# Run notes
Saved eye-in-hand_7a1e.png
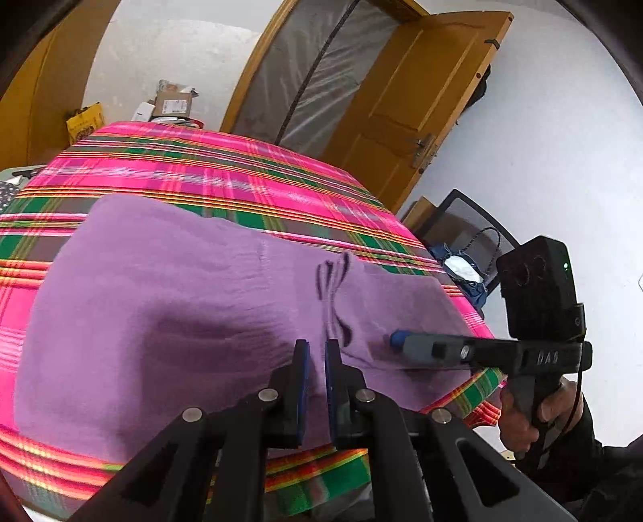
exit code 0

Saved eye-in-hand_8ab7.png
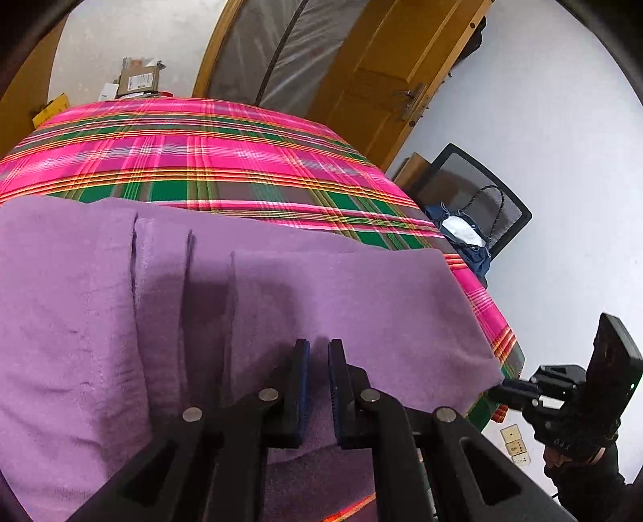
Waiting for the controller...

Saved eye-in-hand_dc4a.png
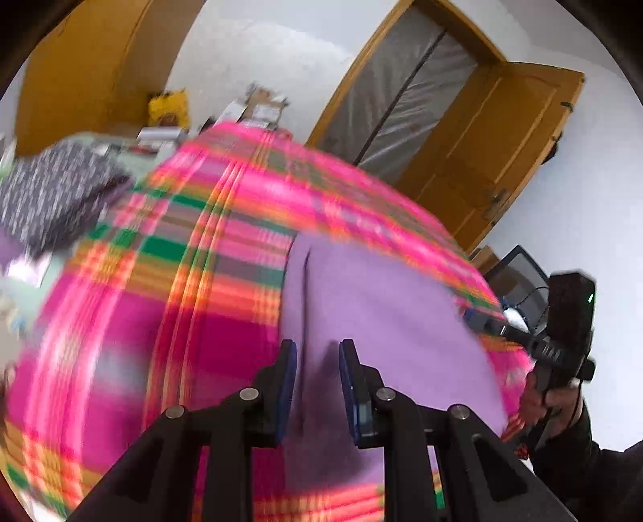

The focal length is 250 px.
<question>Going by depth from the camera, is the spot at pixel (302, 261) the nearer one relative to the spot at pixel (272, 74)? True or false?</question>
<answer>true</answer>
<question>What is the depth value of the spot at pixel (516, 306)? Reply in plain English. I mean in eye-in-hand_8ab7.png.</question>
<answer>The depth is 71.1 centimeters.</answer>
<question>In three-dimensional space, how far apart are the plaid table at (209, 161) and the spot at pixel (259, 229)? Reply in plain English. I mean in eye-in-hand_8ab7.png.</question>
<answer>15.6 centimeters</answer>
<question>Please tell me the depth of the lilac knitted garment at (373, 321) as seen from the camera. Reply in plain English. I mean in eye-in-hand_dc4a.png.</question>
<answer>Around 18.6 centimeters.</answer>
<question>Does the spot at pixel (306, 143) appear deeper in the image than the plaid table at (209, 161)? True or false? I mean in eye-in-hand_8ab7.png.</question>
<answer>true</answer>
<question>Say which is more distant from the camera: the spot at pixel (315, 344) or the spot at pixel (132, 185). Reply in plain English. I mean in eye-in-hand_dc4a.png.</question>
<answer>The spot at pixel (132, 185) lies farther out.</answer>
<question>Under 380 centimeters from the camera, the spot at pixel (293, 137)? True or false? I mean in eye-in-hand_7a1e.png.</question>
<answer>true</answer>
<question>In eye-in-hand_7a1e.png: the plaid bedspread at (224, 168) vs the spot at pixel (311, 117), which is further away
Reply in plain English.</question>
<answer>I think the spot at pixel (311, 117).</answer>
